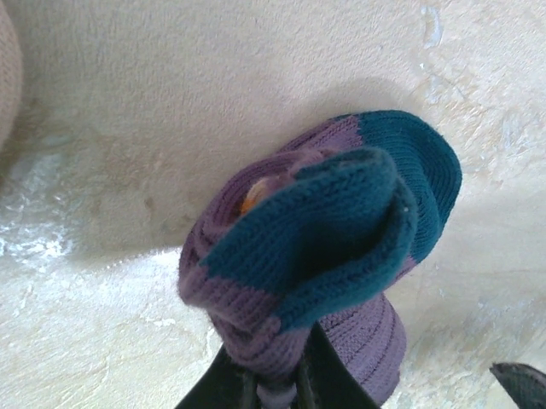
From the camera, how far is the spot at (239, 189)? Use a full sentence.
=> Measured from the camera, the spot at (239, 189) is 9.5 cm away.
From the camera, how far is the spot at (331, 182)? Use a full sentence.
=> Measured from the camera, the spot at (331, 182) is 6.3 cm away.
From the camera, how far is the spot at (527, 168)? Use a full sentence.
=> Measured from the camera, the spot at (527, 168) is 16.9 cm away.
